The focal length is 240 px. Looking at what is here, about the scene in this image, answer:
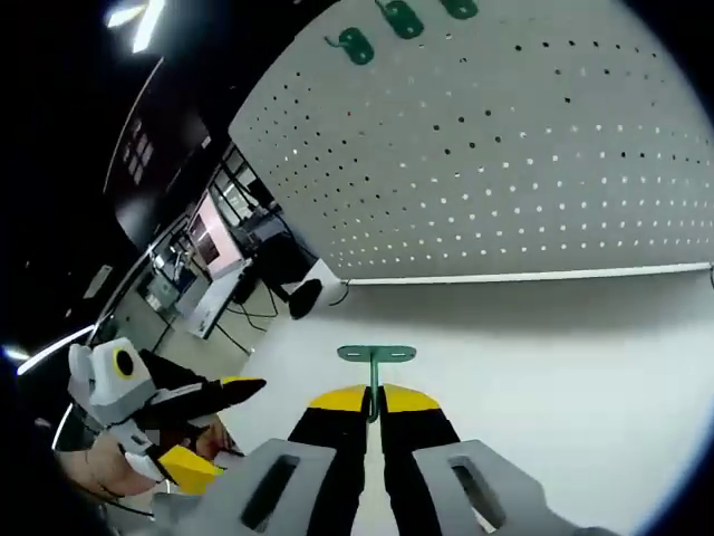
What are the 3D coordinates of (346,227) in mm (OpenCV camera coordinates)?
(-37, -70, 345)

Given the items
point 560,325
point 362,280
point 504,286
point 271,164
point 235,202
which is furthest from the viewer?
point 235,202

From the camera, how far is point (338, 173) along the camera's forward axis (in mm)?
275

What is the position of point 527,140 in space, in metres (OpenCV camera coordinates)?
(0.135, -0.116, 0.146)

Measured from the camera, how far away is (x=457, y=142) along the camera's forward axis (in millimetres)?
183

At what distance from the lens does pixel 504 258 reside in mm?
253

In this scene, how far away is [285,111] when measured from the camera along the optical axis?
0.752 feet

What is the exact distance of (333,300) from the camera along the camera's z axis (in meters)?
0.455

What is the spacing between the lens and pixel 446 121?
171 millimetres

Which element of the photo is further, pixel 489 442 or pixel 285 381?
pixel 285 381

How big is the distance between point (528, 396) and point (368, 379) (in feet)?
0.626

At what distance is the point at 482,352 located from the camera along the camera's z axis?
0.226 metres

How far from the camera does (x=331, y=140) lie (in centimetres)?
24.0

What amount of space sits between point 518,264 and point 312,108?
0.303 m

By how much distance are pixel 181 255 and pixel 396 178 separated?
15.256 ft

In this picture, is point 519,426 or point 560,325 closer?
point 519,426

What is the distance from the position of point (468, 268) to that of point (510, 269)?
0.190 feet

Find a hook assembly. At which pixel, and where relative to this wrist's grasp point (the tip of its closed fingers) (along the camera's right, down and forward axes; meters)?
(376, 357), offset (-0.008, -0.007, 0.002)
